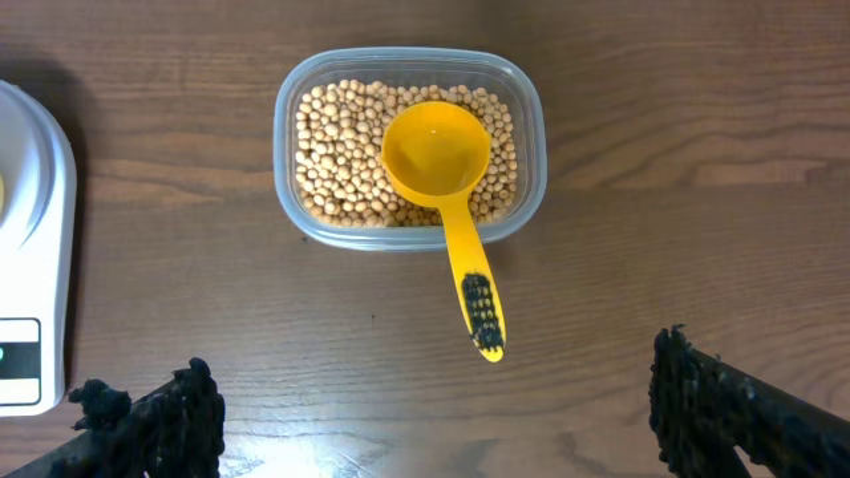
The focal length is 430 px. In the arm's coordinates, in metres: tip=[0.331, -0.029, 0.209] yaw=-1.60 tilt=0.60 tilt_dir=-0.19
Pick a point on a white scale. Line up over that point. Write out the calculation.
White scale: pixel (36, 158)
Going straight down, the gripper lands at: (388, 333)
Error right in the picture ≈ -0.222 m
Error up in the picture ≈ 0.110 m
Picture right, in the arm's axes = (cos(yaw), sin(yaw)) = (cos(-1.60), sin(-1.60)) = (-0.029, -1.000)
Picture up, in the arm's axes = (-sin(yaw), cos(yaw)) = (1.000, -0.029)
Move = error right * picture right + error up * picture up = -0.222 * (-0.029, -1.000) + 0.110 * (1.000, -0.029) = (0.116, 0.219) m
Target = tip + move = (0.331, -0.029) + (0.116, 0.219) = (0.447, 0.190) m
Distance to move = sqrt(0.116^2 + 0.219^2) = 0.248 m
Lined up to begin with (within 0.02 m)? 0.248 >= 0.02, so no
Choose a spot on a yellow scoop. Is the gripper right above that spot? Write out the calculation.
Yellow scoop: pixel (434, 154)
Going straight down, the gripper lands at: (388, 333)
Error right in the picture ≈ 0.026 m
Error up in the picture ≈ 0.114 m
Picture right, in the arm's axes = (cos(yaw), sin(yaw)) = (cos(-1.60), sin(-1.60)) = (-0.029, -1.000)
Picture up, in the arm's axes = (-sin(yaw), cos(yaw)) = (1.000, -0.029)
Move = error right * picture right + error up * picture up = 0.026 * (-0.029, -1.000) + 0.114 * (1.000, -0.029) = (0.113, -0.029) m
Target = tip + move = (0.331, -0.029) + (0.113, -0.029) = (0.444, -0.058) m
Distance to move = sqrt(0.113^2 + (-0.029)^2) = 0.117 m
Lined up (within 0.02 m)? 0.117 >= 0.02, so no
